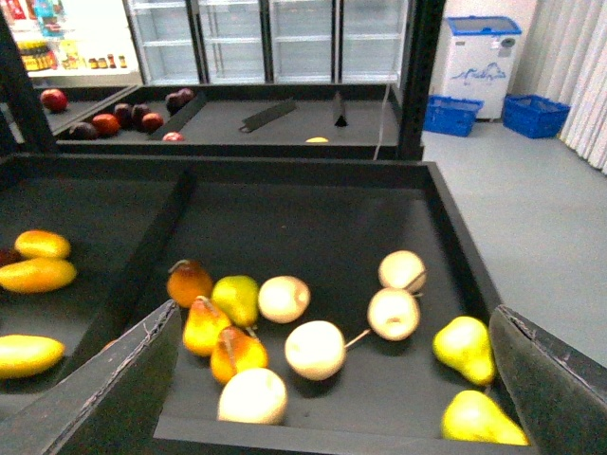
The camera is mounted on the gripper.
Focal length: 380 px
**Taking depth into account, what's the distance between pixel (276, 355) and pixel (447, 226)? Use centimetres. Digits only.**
45.0

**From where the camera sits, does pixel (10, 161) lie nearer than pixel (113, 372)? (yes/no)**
No

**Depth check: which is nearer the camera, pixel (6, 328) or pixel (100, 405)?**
pixel (100, 405)

